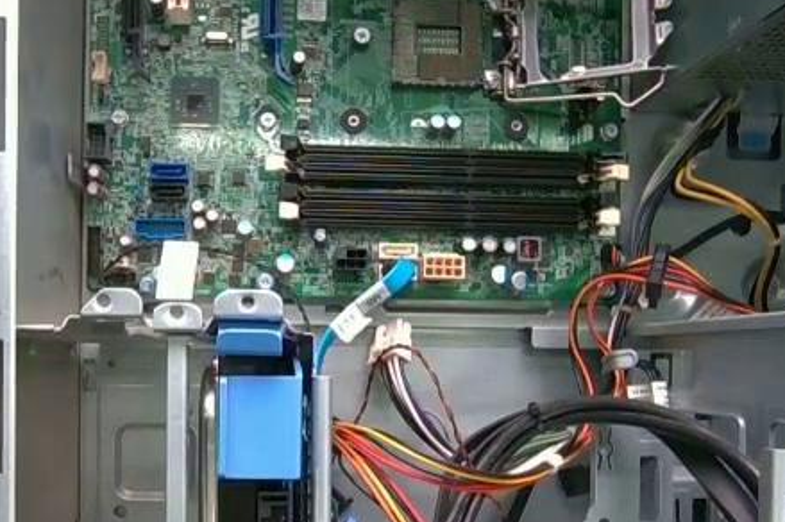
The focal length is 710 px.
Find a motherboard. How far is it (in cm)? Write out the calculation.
Location: (299, 109)
Endpoints: (87, 111), (620, 116)
Span in the image = sqrt((620 - 87)^2 + (116 - 111)^2) = 533 px
Actual span ≈ 24.2 cm
Distance = focal length * actual span / span in the image = 710 * 24.2 / 533 = 32.2 cm
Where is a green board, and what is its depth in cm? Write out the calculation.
Location: (186, 83)
Endpoints: (88, 115), (619, 115)
Span in the image = 619 - 88 = 531 px
Actual span ≈ 24.2 cm
Distance = focal length * actual span / span in the image = 710 * 24.2 / 531 = 32.4 cm
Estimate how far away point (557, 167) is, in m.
0.32
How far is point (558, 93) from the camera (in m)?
0.32
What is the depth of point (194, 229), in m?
0.31
